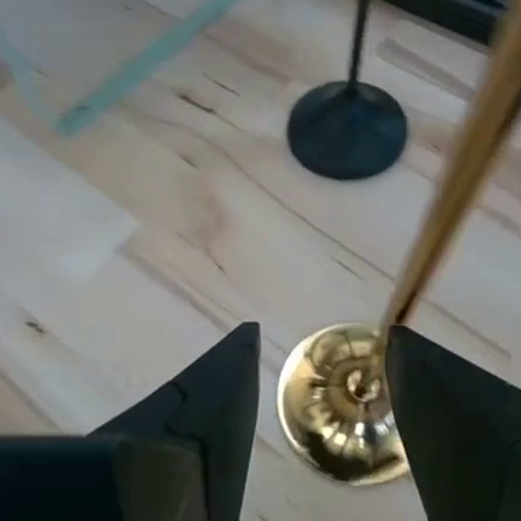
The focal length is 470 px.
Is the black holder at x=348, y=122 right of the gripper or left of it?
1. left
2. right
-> 2
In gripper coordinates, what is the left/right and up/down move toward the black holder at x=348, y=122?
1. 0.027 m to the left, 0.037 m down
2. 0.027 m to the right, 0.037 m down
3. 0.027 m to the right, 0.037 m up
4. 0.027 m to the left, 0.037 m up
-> 3
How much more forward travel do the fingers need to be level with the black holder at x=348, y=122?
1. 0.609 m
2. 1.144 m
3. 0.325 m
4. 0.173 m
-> 4
